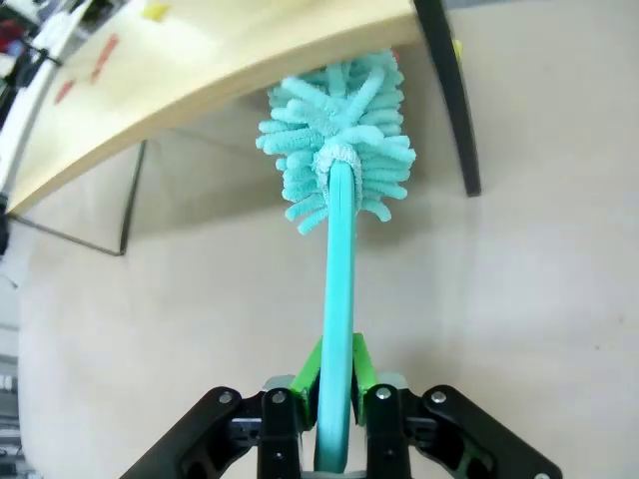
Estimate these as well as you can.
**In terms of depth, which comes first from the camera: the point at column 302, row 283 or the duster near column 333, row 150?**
the duster near column 333, row 150

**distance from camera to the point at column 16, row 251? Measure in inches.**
108 in

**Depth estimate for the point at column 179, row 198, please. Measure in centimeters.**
38 cm

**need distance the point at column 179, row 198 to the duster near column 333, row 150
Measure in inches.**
12 in

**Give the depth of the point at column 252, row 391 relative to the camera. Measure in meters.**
0.28 m

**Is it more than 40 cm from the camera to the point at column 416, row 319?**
no

